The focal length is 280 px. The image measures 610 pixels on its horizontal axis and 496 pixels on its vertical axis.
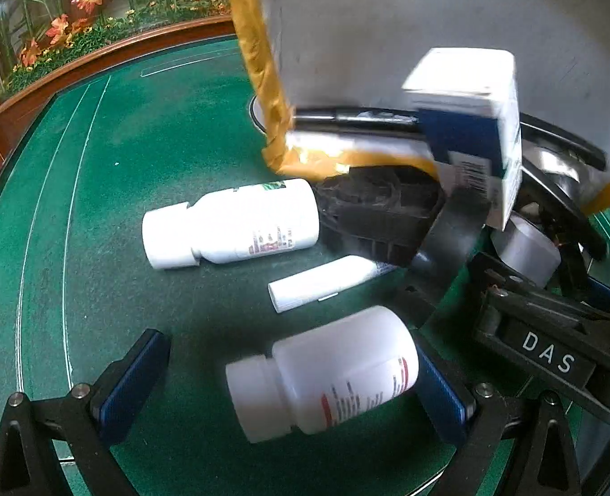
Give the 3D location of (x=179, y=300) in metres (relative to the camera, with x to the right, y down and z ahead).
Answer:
(-0.061, 0.026, 0.124)

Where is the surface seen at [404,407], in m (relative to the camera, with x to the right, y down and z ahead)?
(0.045, 0.071, 0.103)

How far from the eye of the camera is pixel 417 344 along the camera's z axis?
9.9 centimetres

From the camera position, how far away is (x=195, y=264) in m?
0.124

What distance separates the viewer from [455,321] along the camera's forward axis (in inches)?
5.10

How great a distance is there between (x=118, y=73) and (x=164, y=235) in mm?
466

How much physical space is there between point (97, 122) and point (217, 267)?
26.2 cm

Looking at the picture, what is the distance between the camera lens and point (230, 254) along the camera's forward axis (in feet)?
0.391

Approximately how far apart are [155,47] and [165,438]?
1169 mm

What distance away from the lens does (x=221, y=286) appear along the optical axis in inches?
5.17

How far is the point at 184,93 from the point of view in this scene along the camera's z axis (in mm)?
263

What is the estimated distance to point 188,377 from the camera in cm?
10.4

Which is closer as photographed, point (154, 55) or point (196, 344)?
point (196, 344)

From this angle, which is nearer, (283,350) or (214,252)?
(283,350)

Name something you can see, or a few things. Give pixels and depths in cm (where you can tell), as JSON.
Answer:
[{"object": "white tube", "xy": [322, 283], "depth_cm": 12.7}, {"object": "white pill bottle", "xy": [322, 372], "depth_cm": 8.0}, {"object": "falling blue-white box", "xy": [470, 125]}, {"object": "yellow-rimmed grey tray", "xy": [268, 80]}, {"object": "green felt table", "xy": [106, 169], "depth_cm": 17.8}]

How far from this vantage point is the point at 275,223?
0.118 meters

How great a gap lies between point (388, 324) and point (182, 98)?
0.299 meters

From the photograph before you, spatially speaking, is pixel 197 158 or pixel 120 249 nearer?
pixel 120 249
